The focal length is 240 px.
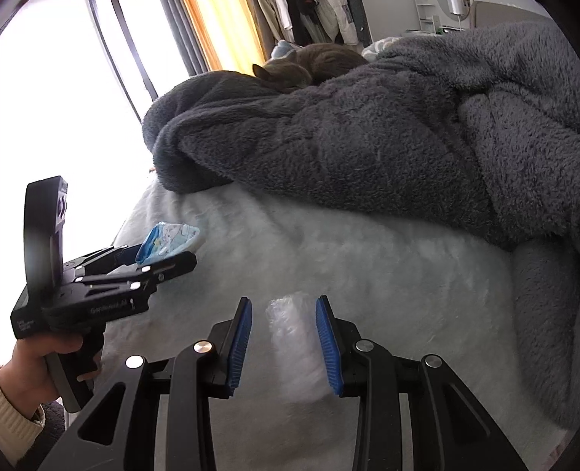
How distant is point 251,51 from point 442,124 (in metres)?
1.84

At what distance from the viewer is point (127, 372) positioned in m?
0.05

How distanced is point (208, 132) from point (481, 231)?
1.026 ft

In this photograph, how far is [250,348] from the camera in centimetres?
14.8

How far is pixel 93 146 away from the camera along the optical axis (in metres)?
1.15

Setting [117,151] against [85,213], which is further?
[117,151]

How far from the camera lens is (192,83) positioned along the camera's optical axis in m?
0.31

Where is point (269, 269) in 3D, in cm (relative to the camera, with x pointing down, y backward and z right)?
(2.9, -20.0, -1.8)

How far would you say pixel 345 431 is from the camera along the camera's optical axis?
0.320ft

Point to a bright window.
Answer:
(74, 99)

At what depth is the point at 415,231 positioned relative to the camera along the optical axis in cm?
19.6

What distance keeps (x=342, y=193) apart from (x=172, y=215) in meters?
0.23

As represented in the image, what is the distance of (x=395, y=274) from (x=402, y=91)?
20.2 cm

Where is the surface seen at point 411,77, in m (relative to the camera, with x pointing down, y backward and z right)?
(-0.196, -0.211, 0.150)

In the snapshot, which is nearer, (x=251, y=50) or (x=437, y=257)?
(x=437, y=257)

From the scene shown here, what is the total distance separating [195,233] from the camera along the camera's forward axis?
19.9 centimetres

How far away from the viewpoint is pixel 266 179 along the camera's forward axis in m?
0.25

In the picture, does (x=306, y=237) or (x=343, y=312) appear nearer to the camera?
(x=343, y=312)
